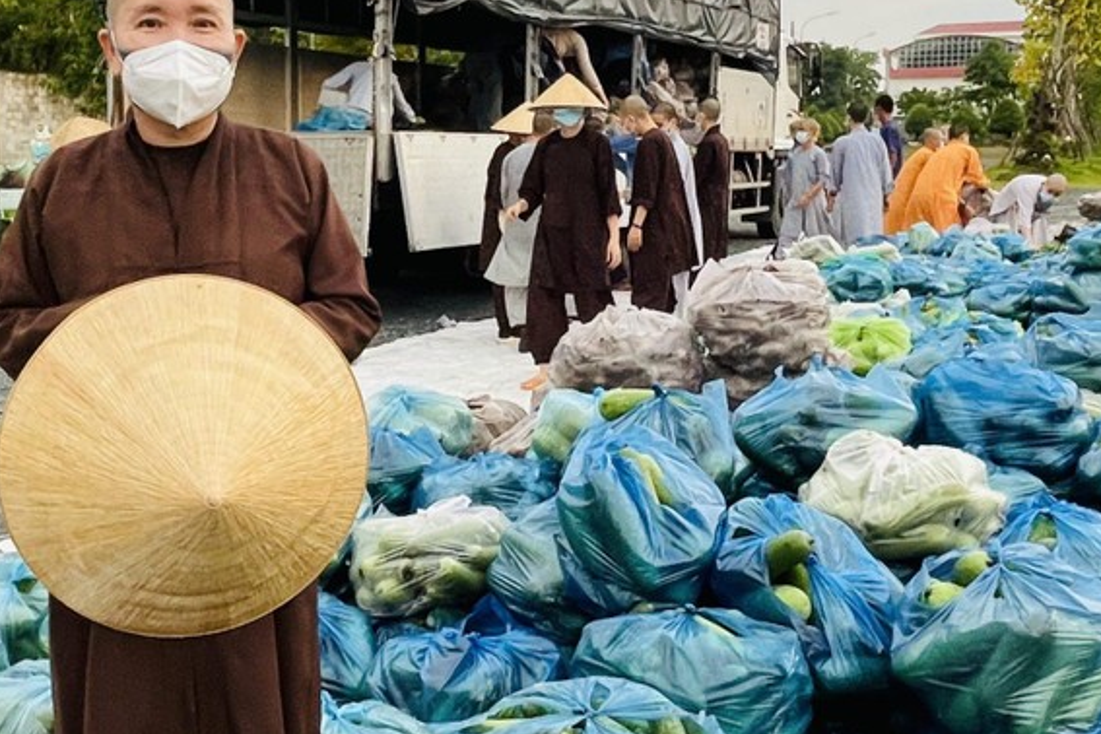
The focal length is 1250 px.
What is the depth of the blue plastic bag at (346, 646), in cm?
273.6
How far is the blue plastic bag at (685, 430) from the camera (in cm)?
311.1
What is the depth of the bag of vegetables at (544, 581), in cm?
279.1
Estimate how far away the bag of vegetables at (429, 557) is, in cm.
291.0
